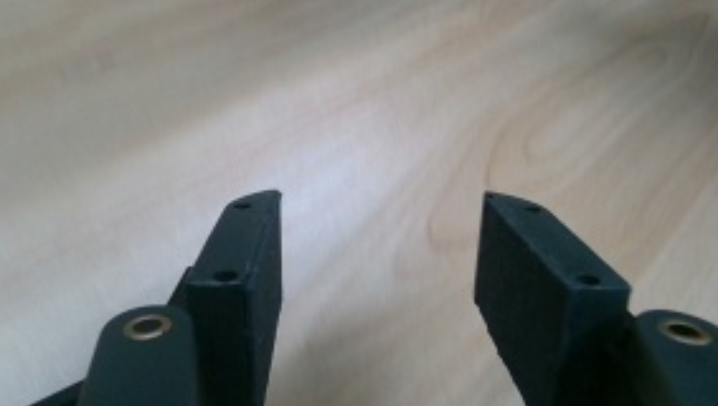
Input: Depth to point (539, 224), please.
(A) 4.0 cm (B) 5.9 cm (C) 8.7 cm (D) 2.7 cm
Output: (C)
Input: Find the distance between point (275, 229) and the camera.
(A) 5.7 cm (B) 9.0 cm
Output: (B)
Input: Please report the distance between the lens and point (369, 1).
(A) 10.8 cm (B) 5.5 cm (C) 21.2 cm (D) 41.6 cm
Output: (C)
Input: Which one's nearer, point (67, 41) or point (528, 74)?
(A) point (67, 41) (B) point (528, 74)
Output: (A)
Input: Which is closer: point (683, 72), point (496, 376)?
(A) point (683, 72) (B) point (496, 376)
Output: (B)
Input: Between point (496, 376) and point (67, 41), how far is it?
(A) 30.7 cm (B) 15.7 cm (C) 117.2 cm (D) 60.0 cm
Output: (B)
